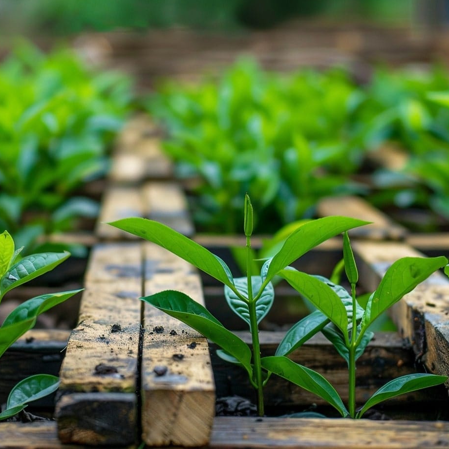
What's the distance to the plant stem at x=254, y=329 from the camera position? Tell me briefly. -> Depth: 62.2 centimetres.
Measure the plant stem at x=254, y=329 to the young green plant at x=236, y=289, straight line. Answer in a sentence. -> I'd say 2.8 centimetres.
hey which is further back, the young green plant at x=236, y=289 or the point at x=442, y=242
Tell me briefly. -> Probably the point at x=442, y=242.
